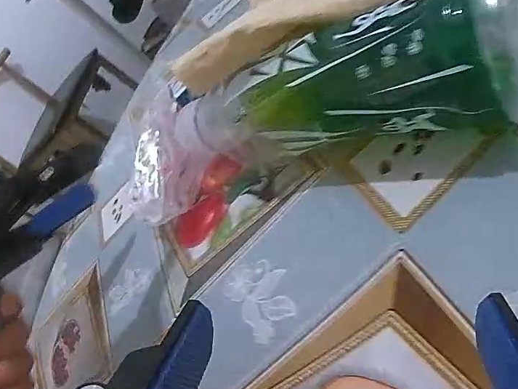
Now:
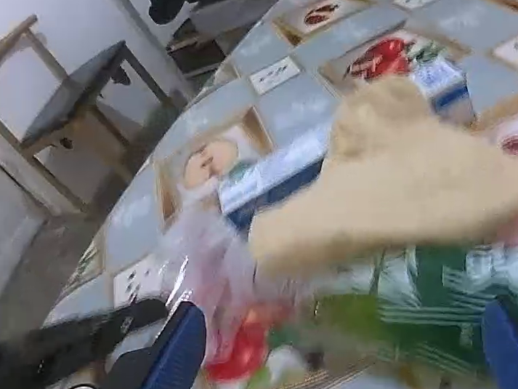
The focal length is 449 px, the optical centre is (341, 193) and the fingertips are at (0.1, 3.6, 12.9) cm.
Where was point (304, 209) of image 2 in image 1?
[217, 35]
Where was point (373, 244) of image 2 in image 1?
[275, 35]
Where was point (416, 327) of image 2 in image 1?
[317, 80]
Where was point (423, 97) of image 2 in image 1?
out of view
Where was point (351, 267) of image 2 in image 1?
[262, 64]
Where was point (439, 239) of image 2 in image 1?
[330, 16]
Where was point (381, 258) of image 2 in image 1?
[285, 47]
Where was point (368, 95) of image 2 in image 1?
out of view
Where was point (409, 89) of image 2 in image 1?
out of view
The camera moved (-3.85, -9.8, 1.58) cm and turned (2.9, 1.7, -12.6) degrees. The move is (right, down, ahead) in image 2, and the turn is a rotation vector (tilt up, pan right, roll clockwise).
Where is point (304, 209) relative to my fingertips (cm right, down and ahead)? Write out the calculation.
Same point in image 1: (217, 35)
Lens distortion: too large to triangulate
Estimated depth ≈ 22.2 cm
Right of the camera = (x - centre x) * depth / focal length = (304 - 341) * 22.2 / 449 = -1.8 cm
Down from the camera = (y - centre y) * depth / focal length = (209 - 193) * 22.2 / 449 = 0.8 cm
From the fingertips = (right, down, depth) - fingertips = (-1.8, 0.8, 22.2) - (0.1, 3.6, 12.9) = (-1.9, -2.8, 9.3) cm
Between the fingers? no
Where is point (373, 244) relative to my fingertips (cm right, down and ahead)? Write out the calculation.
Same point in image 1: (275, 35)
Lens distortion: small
Without the rotation = (275, 35) rotated by (-2.9, -1.7, 12.6) degrees = (296, 48)
Disparity in y = 48 - 244 = -196 px
Pixels from centre = 48 - 193 = -145 px
Depth = (focal length * move down - pixels from centre * move ahead) / disparity = (449 * (-9.8) - (-145) * 1.58) / (-196) = (-4400.2 - (-229.1)) / (-196) = -4171.1 / (-196) = 21.3 cm
Right of the camera = (x - centre x) * depth / focal length = (373 - 341) * 21.3 / 449 = 1.5 cm
Down from the camera = (y - centre y) * depth / focal length = (244 - 193) * 21.3 / 449 = 2.4 cm
From the fingertips = (right, down, depth) - fingertips = (1.5, 2.4, 21.3) - (0.1, 3.6, 12.9) = (1.4, -1.2, 8.4) cm
Between the fingers? no
